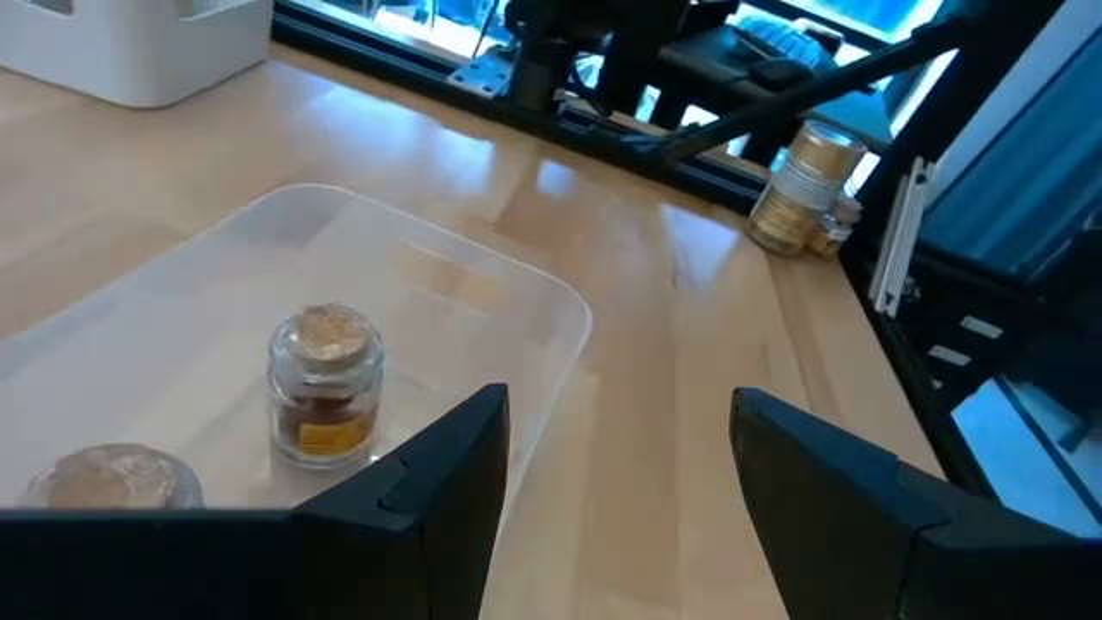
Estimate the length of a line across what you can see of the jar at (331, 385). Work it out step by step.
Real span ≈ 3.8 cm
Opposite edges: (269, 385), (379, 385)
Span in pixels = 379 − 269 = 110 px
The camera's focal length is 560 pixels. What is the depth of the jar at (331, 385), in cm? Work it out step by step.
Depth = focal length × real span / span in pixels = 560 × 3.8 / 110 = 19.3 cm
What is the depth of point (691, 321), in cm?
39.4
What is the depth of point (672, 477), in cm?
28.0
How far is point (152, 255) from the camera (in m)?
0.285
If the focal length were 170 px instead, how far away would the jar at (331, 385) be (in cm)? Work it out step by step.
Depth = focal length × real span / span in pixels = 170 × 3.8 / 110 = 5.9 cm
